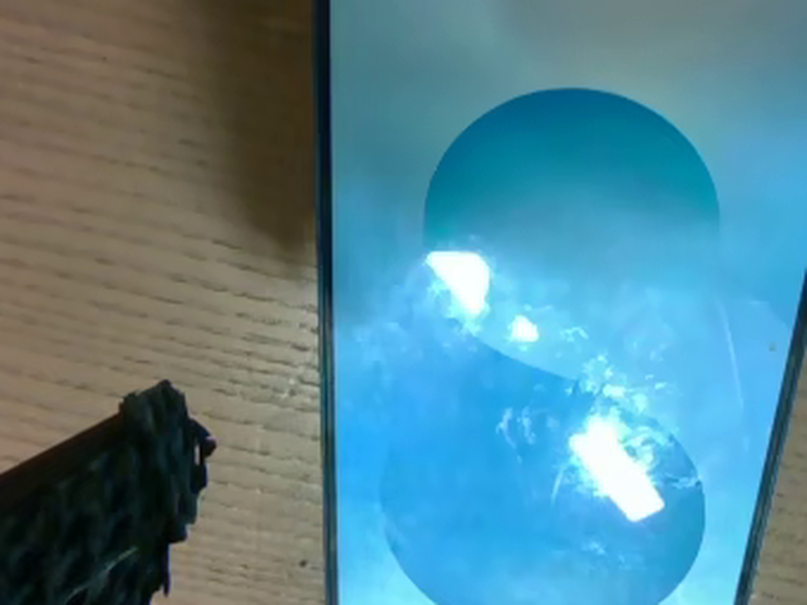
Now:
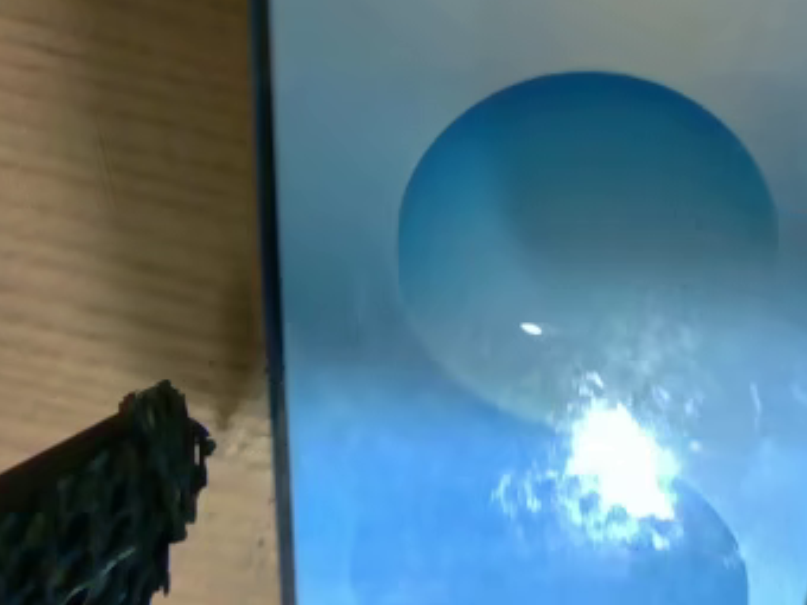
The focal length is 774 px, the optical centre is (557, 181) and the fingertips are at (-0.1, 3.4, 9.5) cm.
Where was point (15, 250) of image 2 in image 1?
[116, 229]
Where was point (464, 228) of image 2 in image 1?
[479, 210]
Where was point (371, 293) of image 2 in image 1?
[404, 260]
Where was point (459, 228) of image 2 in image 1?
[475, 209]
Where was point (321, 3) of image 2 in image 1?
[372, 36]
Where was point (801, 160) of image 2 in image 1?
[736, 158]
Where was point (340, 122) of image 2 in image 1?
[383, 125]
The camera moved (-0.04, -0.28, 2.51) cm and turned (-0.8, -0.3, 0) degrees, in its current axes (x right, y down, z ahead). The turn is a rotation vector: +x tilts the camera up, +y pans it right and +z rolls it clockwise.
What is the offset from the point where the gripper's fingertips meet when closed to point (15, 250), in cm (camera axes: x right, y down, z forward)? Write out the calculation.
Match in image 1: (116, 229)
Lens distortion: small
Corrected for the turn = (116, 229) rotated by (0.8, 0.3, 0) degrees = (122, 218)
Disparity in x = 122 − 15 = 107 px
Pixels from centre = 122 − 557 = -435 px
Depth = (focal length × move right − pixels from centre × move ahead) / disparity = (774 × (-0.04) − (-435) × 2.51) / 107 = (-30.96 − (-1091.85)) / 107 = 1060.89 / 107 = 9.9 cm
Right of the camera = (x − centre x) × depth / focal length = (15 − 557) × 9.9 / 774 = -6.9 cm
Down from the camera = (y − centre y) × depth / focal length = (250 − 181) × 9.9 / 774 = 0.9 cm
Offset = (right, down, depth) − fingertips = (-6.9, 0.9, 9.9) − (-0.1, 3.4, 9.5) = (-6.8, -2.5, 0.4) cm
Between the fingers? no
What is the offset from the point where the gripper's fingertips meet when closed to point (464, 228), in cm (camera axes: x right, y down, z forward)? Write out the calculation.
Match in image 1: (479, 210)
Lens distortion: small
Corrected for the turn = (479, 210) rotated by (0.8, 0.3, 0) degrees = (483, 199)
Disparity in y = 199 − 228 = -29 px
Pixels from centre = 199 − 181 = 18 px
Depth = (focal length × move down − pixels from centre × move ahead) / disparity = (774 × (-0.28) − 18 × 2.51) / (-29) = (-216.72 − 45.18) / (-29) = -261.9 / (-29) = 9.0 cm
Right of the camera = (x − centre x) × depth / focal length = (464 − 557) × 9.0 / 774 = -1.1 cm
Down from the camera = (y − centre y) × depth / focal length = (228 − 181) × 9.0 / 774 = 0.5 cm
Offset = (right, down, depth) − fingertips = (-1.1, 0.5, 9.0) − (-0.1, 3.4, 9.5) = (-1.0, -2.9, -0.5) cm
Between the fingers? no
